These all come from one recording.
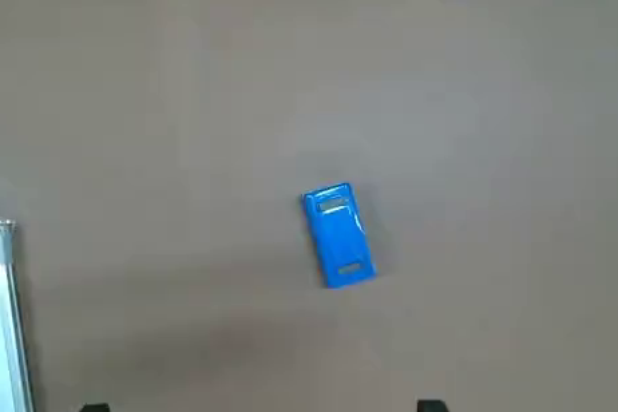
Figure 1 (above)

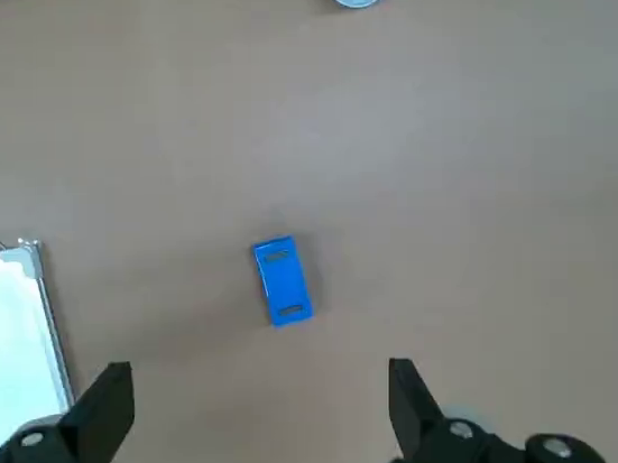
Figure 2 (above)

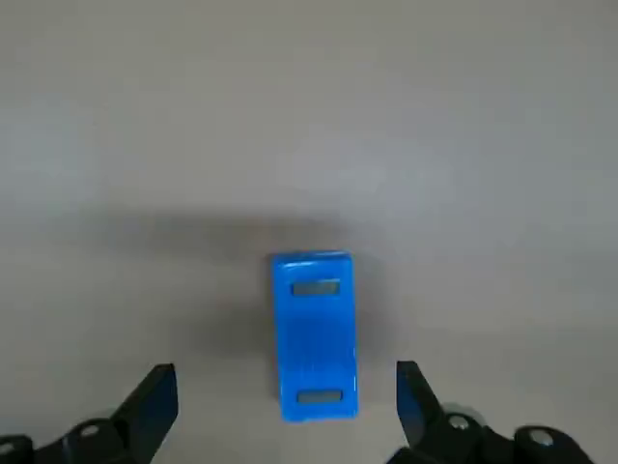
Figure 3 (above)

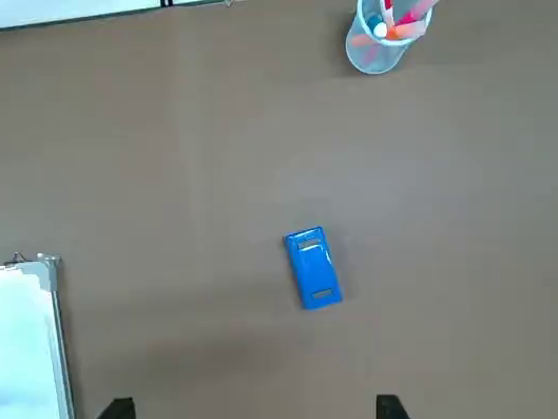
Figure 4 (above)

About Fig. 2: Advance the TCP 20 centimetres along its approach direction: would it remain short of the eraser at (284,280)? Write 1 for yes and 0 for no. 1
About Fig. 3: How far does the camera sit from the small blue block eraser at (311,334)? 24.2 centimetres
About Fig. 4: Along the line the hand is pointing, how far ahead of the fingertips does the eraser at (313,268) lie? 40.6 centimetres
